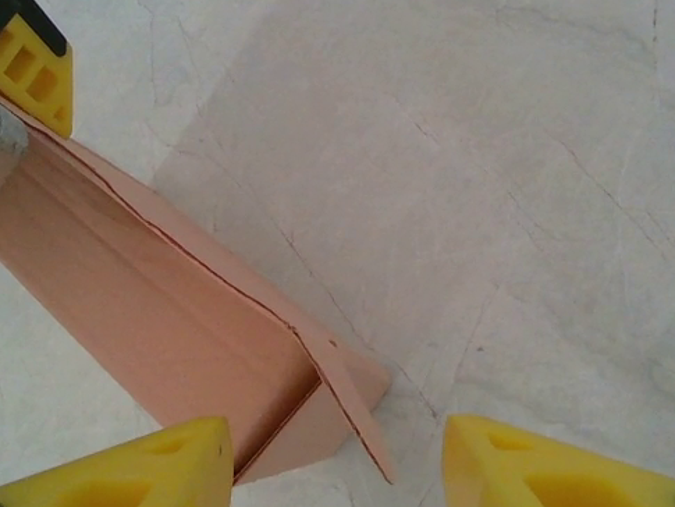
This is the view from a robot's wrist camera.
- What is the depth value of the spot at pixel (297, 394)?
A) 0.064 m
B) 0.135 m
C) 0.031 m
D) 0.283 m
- B
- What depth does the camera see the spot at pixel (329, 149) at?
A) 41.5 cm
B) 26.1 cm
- B
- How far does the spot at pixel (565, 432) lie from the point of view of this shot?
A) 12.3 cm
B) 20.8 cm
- B
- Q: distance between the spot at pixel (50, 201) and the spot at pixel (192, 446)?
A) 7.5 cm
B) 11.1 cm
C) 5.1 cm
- B
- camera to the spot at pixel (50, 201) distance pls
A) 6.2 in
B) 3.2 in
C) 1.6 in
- A
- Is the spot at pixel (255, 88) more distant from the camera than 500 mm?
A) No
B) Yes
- A
